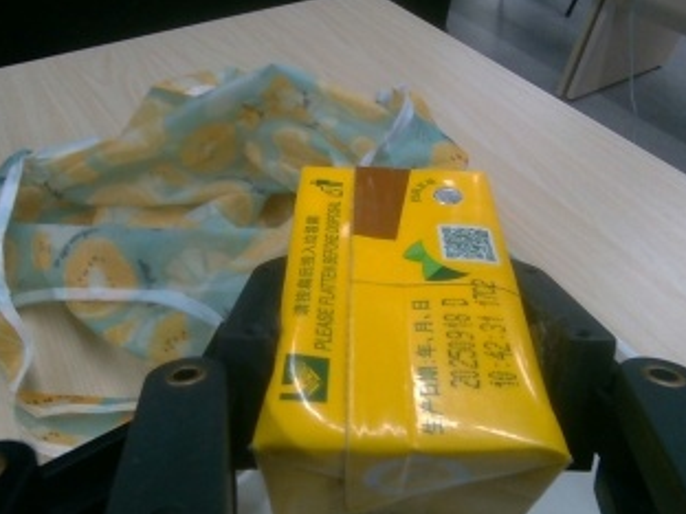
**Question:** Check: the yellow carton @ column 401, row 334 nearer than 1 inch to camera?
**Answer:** No

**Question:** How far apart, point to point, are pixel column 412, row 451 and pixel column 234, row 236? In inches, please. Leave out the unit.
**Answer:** 7.1

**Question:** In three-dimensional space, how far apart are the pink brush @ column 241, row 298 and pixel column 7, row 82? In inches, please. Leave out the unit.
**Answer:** No pink brush in view

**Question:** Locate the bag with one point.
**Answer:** column 159, row 216

